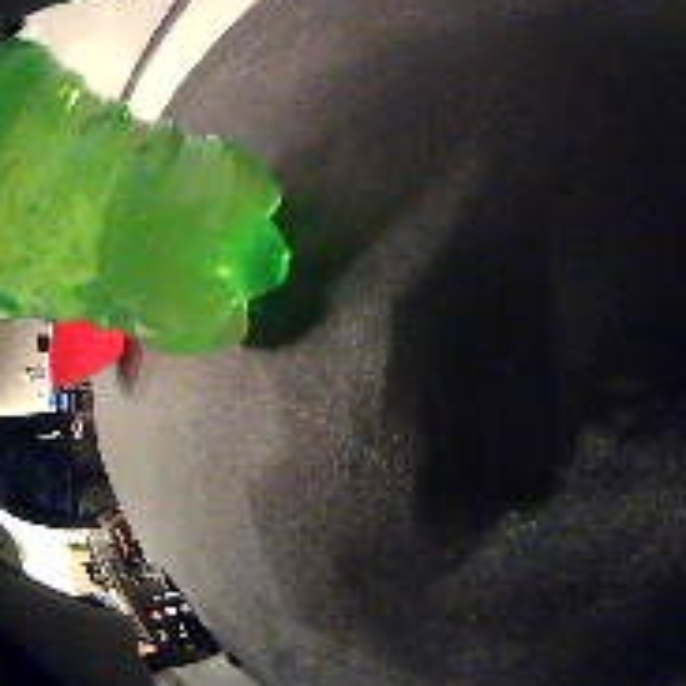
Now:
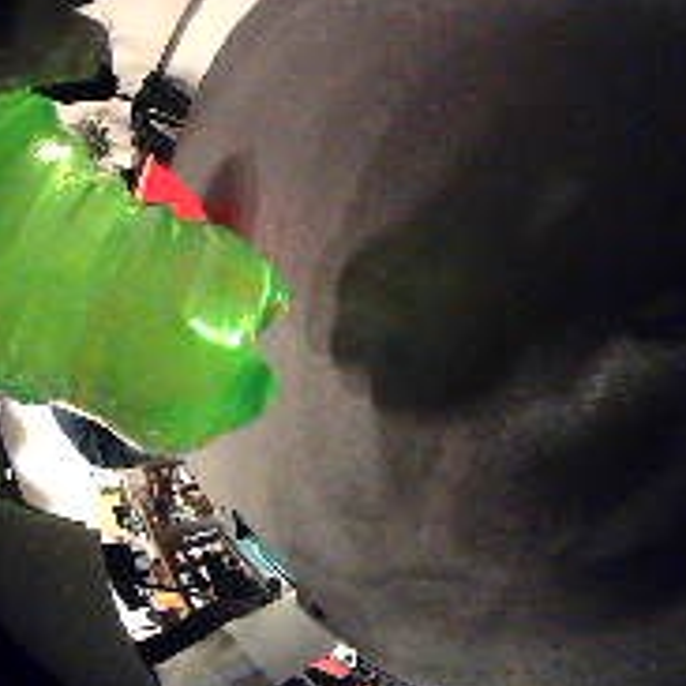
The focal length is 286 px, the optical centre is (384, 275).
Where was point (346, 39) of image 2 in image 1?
[228, 121]
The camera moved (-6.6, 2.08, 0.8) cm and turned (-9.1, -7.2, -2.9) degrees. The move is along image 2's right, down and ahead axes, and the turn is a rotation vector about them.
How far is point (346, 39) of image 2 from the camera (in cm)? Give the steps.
Match in image 1: (228, 121)
Lens distortion: too large to triangulate
Depth by eye ~ 17.9 cm
